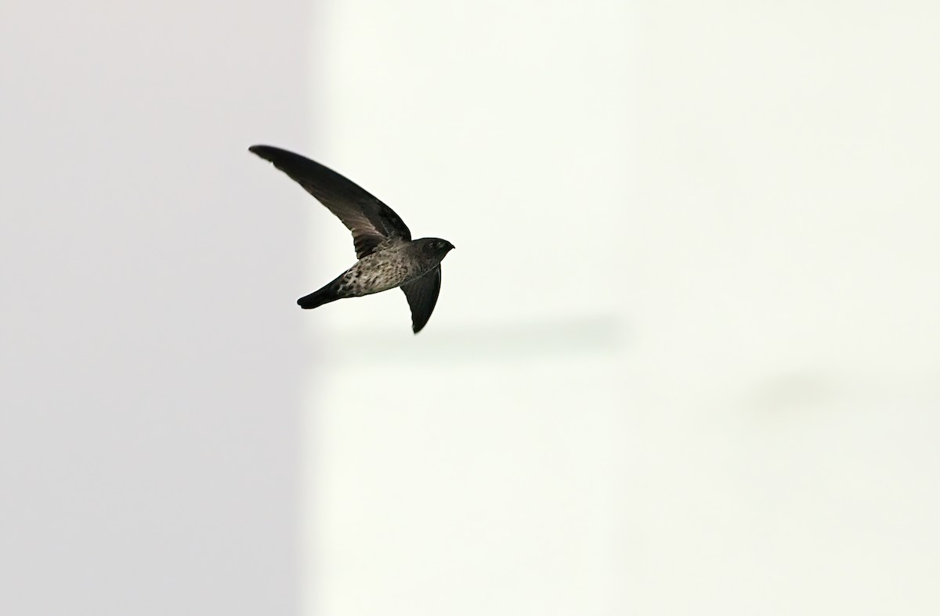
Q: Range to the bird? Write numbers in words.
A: eighty-one centimetres
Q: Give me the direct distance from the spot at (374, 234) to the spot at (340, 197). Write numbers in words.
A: three centimetres
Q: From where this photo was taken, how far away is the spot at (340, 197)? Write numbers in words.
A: seventy-nine centimetres
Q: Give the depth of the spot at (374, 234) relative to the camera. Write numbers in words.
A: eighty-one centimetres
